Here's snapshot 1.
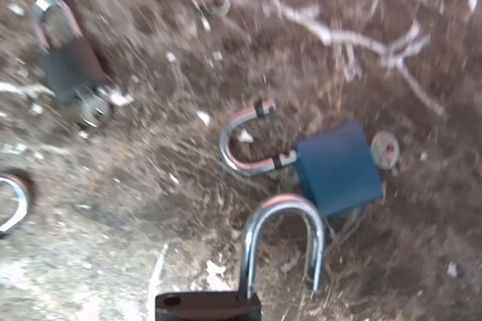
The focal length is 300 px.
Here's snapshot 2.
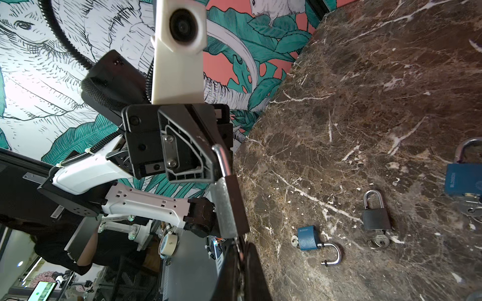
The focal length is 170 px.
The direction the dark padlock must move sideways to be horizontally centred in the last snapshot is left.
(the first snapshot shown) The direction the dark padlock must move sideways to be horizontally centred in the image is right.
